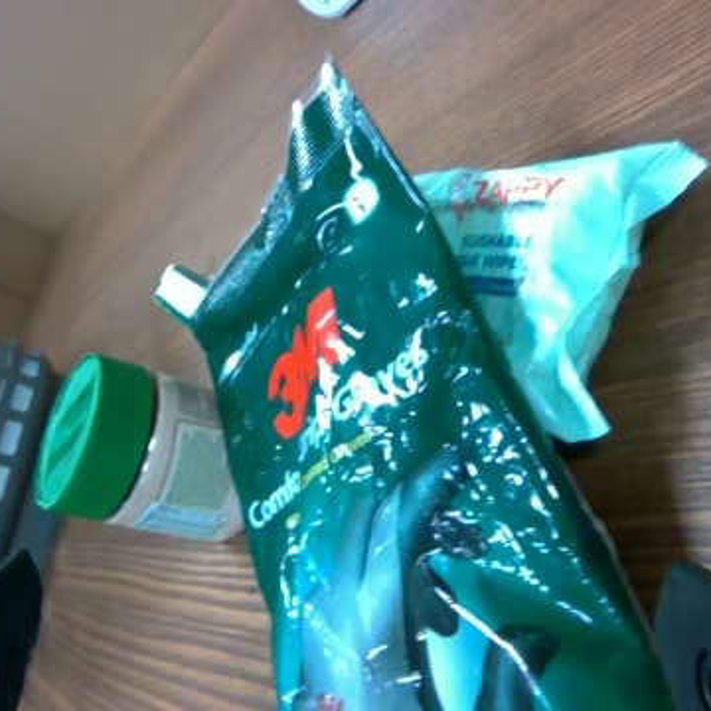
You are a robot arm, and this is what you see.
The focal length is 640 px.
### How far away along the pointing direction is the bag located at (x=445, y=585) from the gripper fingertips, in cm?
4.9 centimetres

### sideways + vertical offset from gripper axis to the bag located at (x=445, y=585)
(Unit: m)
0.024 metres right, 0.047 metres down

